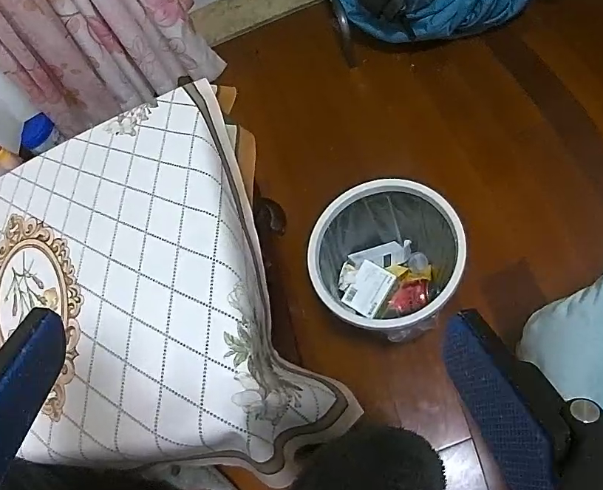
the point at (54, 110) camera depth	124.1 centimeters
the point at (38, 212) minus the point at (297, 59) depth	-62.6 centimeters
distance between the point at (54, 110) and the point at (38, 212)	71.7 centimeters
